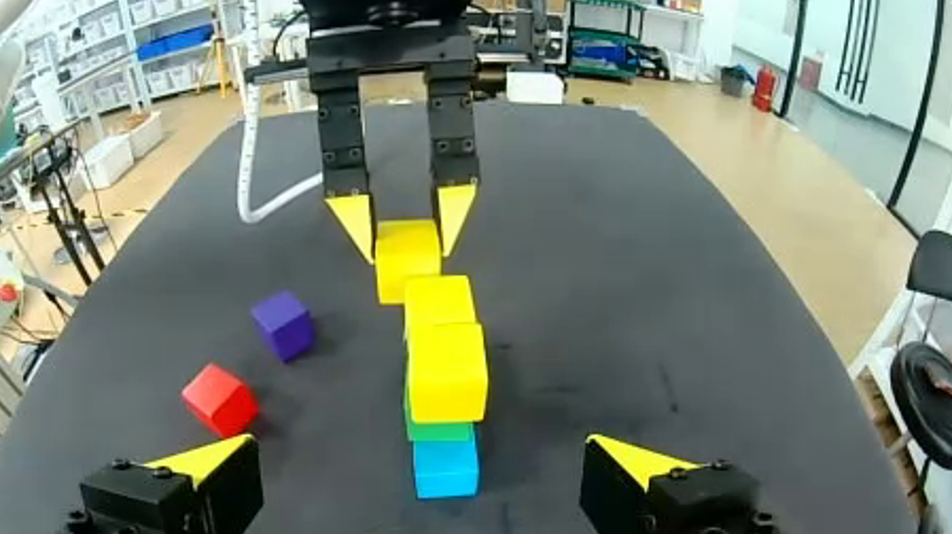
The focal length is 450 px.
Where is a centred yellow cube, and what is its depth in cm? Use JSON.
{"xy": [450, 376], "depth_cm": 16.7}
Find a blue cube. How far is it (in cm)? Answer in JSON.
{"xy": [285, 323], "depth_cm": 27.2}
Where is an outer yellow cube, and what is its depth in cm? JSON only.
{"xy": [435, 299], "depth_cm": 19.9}
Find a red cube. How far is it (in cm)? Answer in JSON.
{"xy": [219, 397], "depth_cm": 22.8}
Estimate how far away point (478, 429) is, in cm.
24.5
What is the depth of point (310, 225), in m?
0.41
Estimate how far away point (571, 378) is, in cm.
27.0
